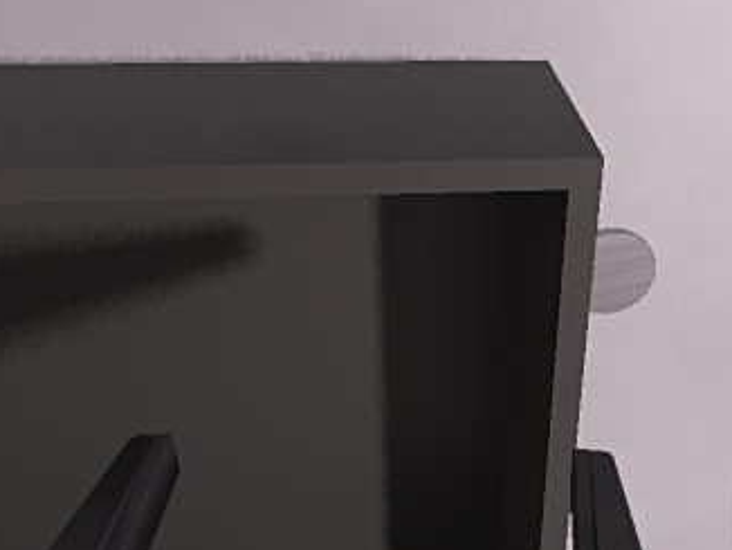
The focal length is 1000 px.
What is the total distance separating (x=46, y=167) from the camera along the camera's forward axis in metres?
0.142

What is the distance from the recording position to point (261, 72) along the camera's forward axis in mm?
176

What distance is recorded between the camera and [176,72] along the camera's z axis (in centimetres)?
17.6

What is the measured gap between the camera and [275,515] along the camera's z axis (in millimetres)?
229

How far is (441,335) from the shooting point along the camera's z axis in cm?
20.7

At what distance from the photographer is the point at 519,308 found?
7.62 inches

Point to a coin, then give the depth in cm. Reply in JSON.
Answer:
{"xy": [620, 270], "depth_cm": 20.1}

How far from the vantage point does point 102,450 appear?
21.9 centimetres

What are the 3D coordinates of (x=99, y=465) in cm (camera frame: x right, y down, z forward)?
(-5.6, 4.1, 22.1)

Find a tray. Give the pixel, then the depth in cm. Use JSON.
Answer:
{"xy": [212, 324], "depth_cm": 20.4}

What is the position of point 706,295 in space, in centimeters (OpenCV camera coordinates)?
(7.2, 0.4, 20.7)

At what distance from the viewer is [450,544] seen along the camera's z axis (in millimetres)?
236
